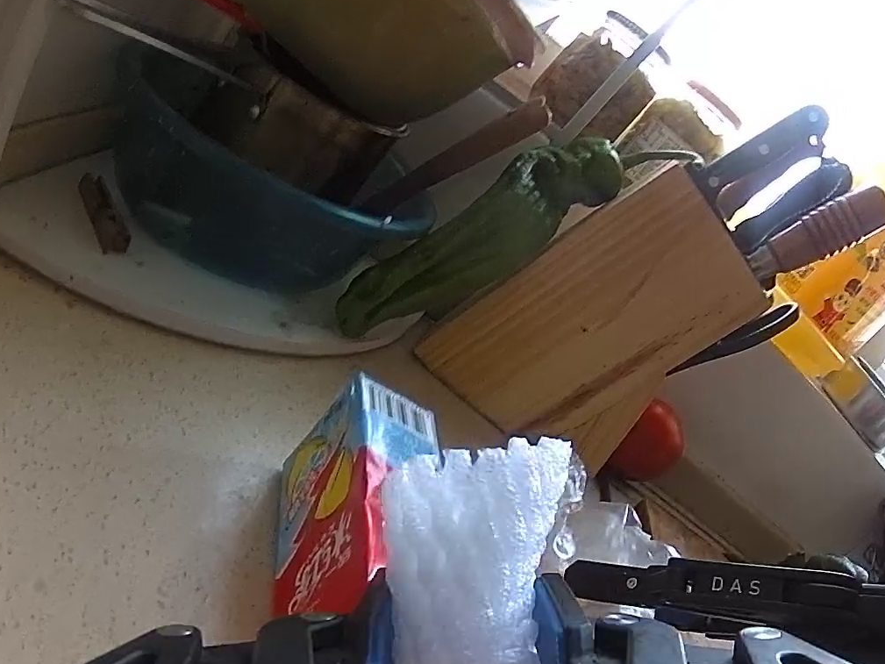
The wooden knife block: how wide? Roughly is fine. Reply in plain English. To grasp the wooden knife block, the gripper must open about 12 cm.
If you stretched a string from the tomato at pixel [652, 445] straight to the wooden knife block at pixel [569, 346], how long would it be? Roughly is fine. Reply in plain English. The actual distance between the tomato at pixel [652, 445] and the wooden knife block at pixel [569, 346] is close to 12 cm.
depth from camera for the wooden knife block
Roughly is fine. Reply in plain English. Relative to the camera, the wooden knife block sits at a depth of 41 cm.
